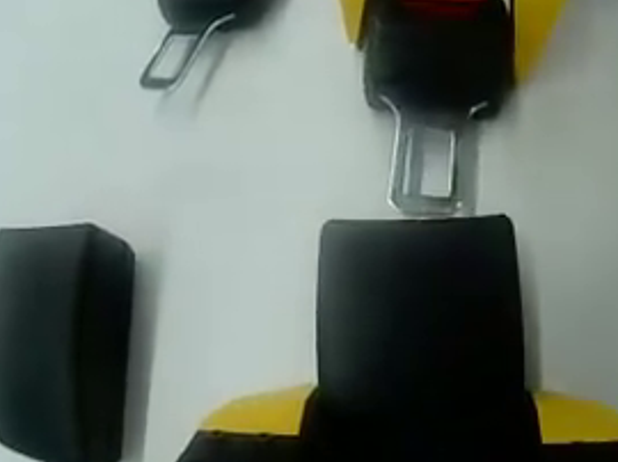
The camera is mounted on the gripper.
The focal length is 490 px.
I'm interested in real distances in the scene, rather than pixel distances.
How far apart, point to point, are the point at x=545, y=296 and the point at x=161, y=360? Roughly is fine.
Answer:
12 centimeters
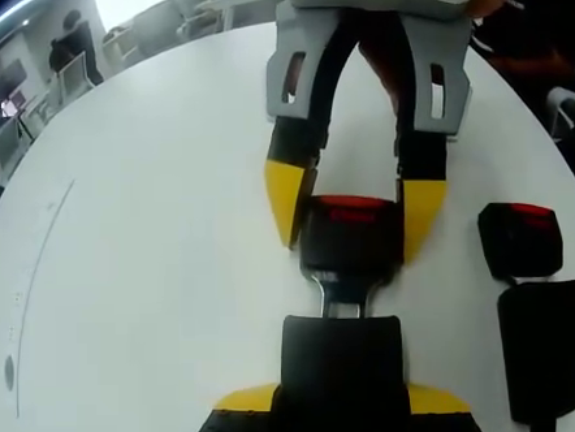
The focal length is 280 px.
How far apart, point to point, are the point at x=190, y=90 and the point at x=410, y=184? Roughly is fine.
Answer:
32 centimeters
